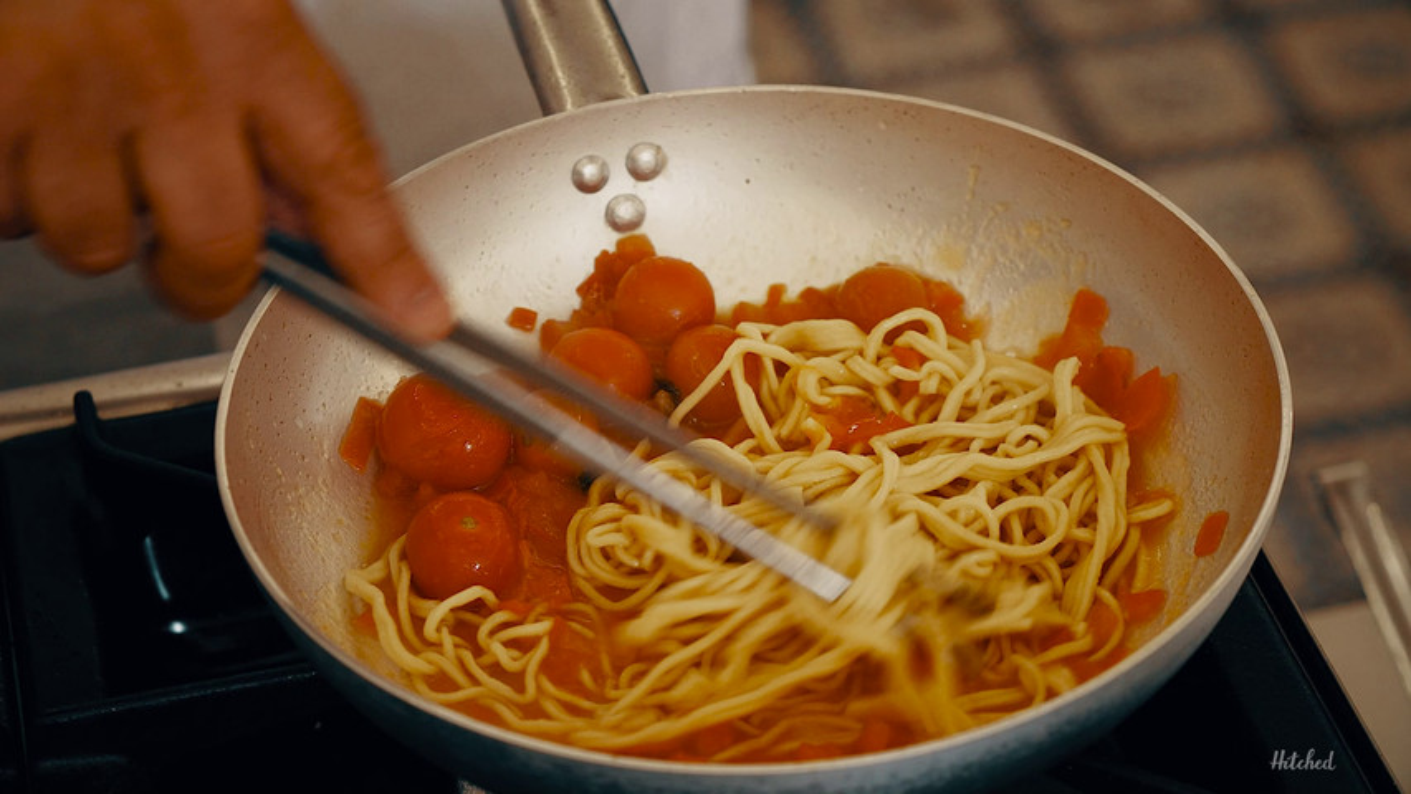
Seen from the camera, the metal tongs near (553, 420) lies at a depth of 448 mm.
